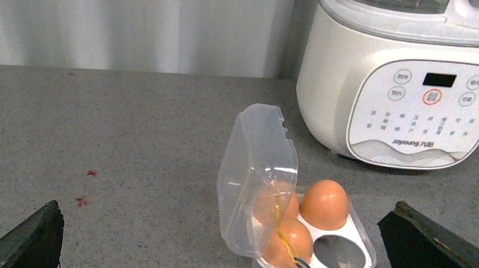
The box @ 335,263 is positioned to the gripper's right.
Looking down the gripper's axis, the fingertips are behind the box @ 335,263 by 13 centimeters.
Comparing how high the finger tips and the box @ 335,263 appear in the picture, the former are higher.
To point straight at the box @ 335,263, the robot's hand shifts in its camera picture down.
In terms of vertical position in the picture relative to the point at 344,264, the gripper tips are further up.
